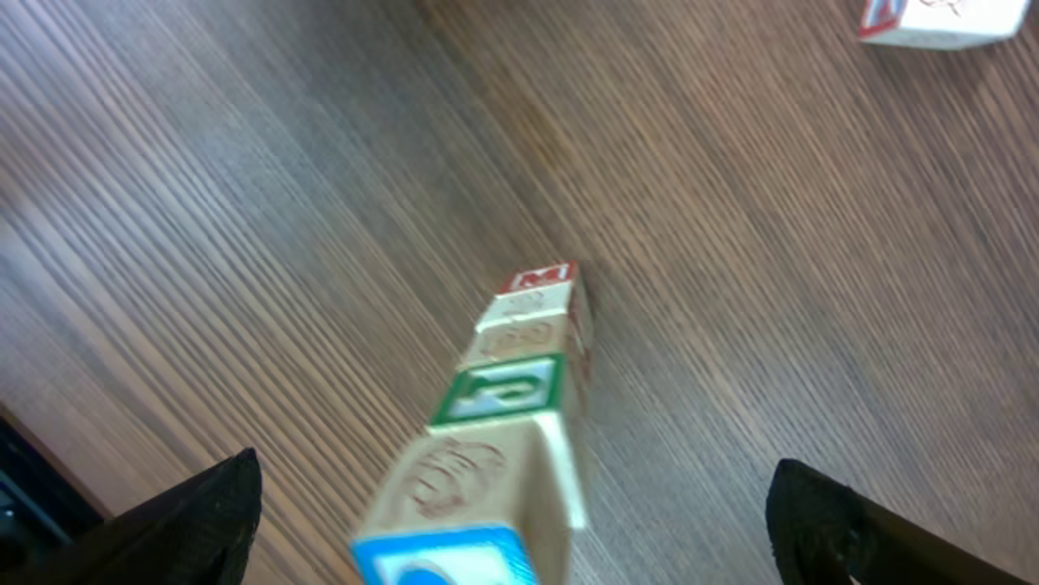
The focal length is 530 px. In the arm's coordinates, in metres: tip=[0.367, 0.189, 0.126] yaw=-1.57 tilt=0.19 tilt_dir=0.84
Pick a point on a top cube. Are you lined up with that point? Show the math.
Top cube: pixel (947, 25)
Going straight down, the gripper lands at: (513, 484)
Offset right in the picture ≈ 0.111 m
Offset up in the picture ≈ 0.090 m
Picture right, in the arm's axes = (cos(yaw), sin(yaw)) = (cos(-1.57), sin(-1.57)) = (0.001, -1.000)
Picture up, in the arm's axes = (-sin(yaw), cos(yaw)) = (1.000, 0.001)
Move = offset right · picture right + offset up · picture up = 0.111 · (0.001, -1.000) + 0.090 · (1.000, 0.001) = (0.090, -0.111) m
Target = tip + move = (0.367, 0.189) + (0.090, -0.111) = (0.457, 0.078) m
Distance to move = √(0.090² + (-0.111)²) = 0.143 m
Lined up (within 0.02 m)? 0.143 ≥ 0.02, so no
